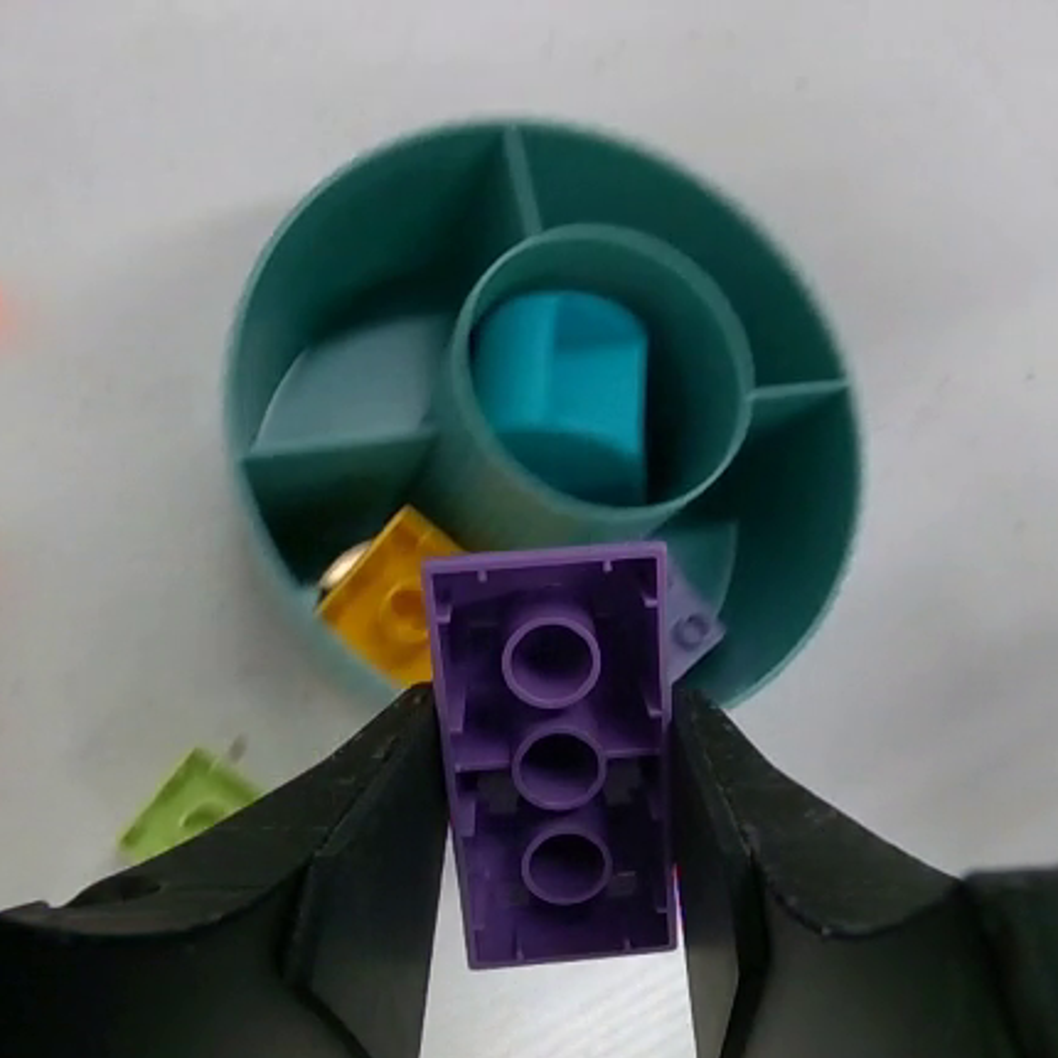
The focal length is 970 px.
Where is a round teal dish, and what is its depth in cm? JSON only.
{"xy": [323, 306], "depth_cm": 25.2}
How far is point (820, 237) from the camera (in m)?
0.365
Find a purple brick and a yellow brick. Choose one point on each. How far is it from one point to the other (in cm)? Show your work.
Purple brick: pixel (547, 638), depth: about 14.0 cm
Yellow brick: pixel (372, 608), depth: about 20.6 cm
Offset across the image: about 4.1 cm
Depth offset = 20.6 - 14.0 = 6.6 cm
Distance = sqrt(offset across the image^2 + depth offset^2) = sqrt(4.1^2 + 6.6^2) = 7.8 cm
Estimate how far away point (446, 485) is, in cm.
20.6
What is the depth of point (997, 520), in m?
0.363
